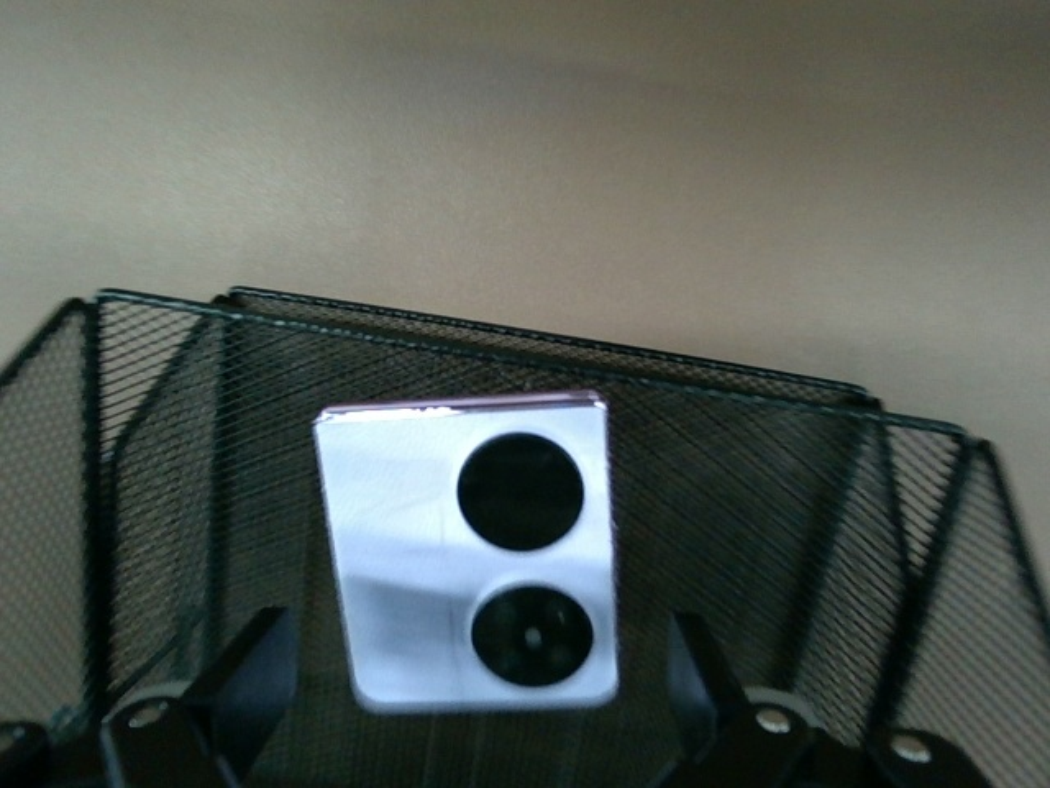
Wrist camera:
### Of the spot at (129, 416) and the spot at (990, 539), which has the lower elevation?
spot at (129, 416)

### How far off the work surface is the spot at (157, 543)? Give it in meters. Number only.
0.032

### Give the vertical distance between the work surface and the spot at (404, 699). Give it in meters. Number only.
0.084

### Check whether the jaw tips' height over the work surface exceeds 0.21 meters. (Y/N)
N.

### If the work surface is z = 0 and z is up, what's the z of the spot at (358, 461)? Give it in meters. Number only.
0.086

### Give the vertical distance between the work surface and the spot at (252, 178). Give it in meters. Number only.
0.000

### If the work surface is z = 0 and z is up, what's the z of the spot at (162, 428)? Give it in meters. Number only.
0.032

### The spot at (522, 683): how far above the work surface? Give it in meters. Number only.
0.085

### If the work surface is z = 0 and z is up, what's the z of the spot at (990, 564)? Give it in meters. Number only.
0.078

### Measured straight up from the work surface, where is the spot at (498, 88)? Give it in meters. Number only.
0.000

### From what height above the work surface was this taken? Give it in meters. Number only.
0.234

